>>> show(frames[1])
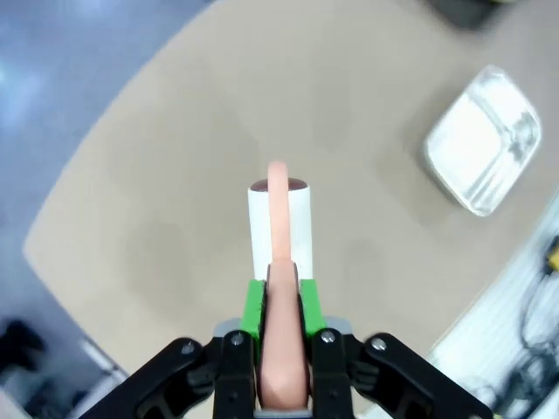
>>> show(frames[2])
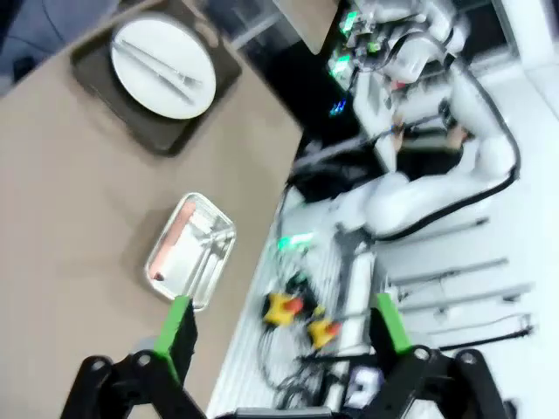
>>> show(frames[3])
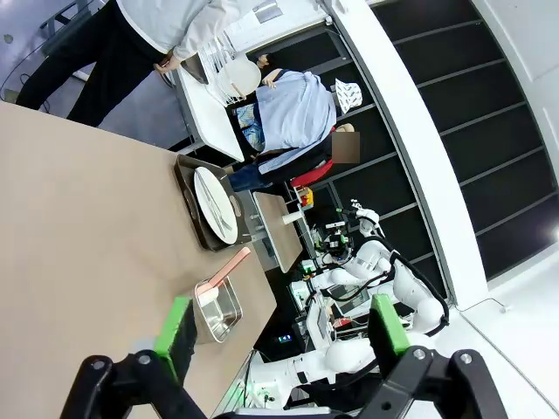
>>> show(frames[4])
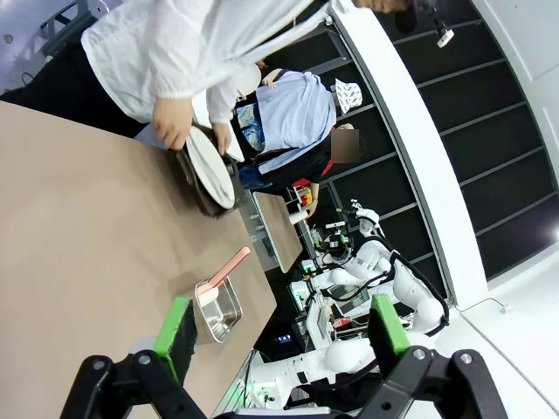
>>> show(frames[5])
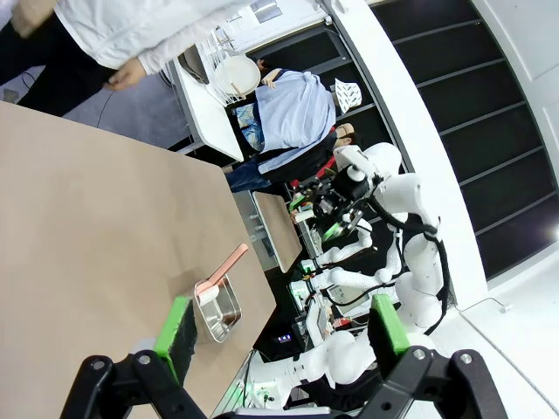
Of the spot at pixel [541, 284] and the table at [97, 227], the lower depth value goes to the table at [97, 227].
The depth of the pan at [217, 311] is 72.4 centimeters.
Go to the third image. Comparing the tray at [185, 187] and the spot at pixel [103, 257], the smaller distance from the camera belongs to the spot at pixel [103, 257].
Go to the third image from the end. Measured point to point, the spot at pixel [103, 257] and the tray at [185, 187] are 39.0 centimeters apart.
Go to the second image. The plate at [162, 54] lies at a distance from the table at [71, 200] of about 36.8 centimeters.
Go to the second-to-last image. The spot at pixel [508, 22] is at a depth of 305.5 centimeters.
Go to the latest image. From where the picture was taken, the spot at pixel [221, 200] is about 107.5 centimeters away.
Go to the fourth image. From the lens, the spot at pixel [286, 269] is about 208.2 centimeters away.
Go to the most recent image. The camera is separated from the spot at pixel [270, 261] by 204.8 centimeters.
